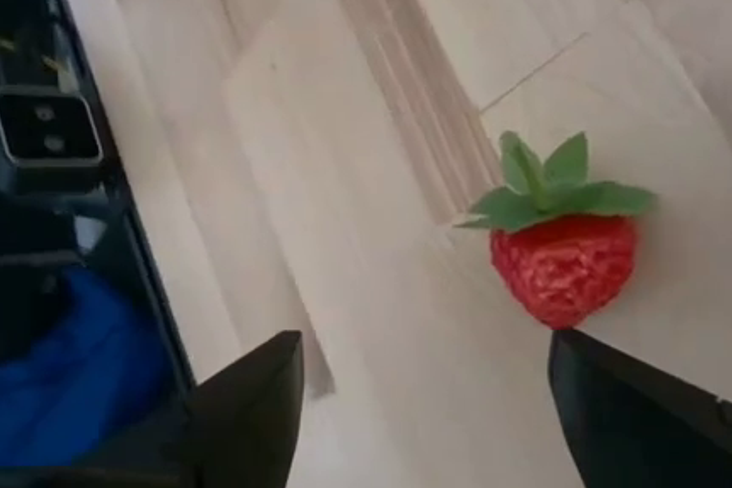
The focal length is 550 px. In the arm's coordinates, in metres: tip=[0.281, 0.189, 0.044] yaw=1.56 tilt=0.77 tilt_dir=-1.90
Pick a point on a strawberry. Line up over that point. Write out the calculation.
Strawberry: at (561, 259)
Spot straight below the gripper: (536, 309)
Gap right in the image ≈ 0.018 m
Gap up in the image ≈ 0.018 m
Image right, in the arm's axes = (cos(yaw), sin(yaw)) = (cos(1.56), sin(1.56)) = (0.011, 1.000)
Image up, in the arm's axes = (-sin(yaw), cos(yaw)) = (-1.000, 0.011)
Move = gap right × image right + gap up × image up = 0.018 × (0.011, 1.000) + 0.018 × (-1.000, 0.011) = (-0.018, 0.018) m
Target = tip + move = (0.281, 0.189) + (-0.018, 0.018) = (0.263, 0.207) m
Distance to move = √((-0.018)² + 0.018²) = 0.025 m
Lined up to begin with (within 0.02 m)? 0.025 ≥ 0.02, so no
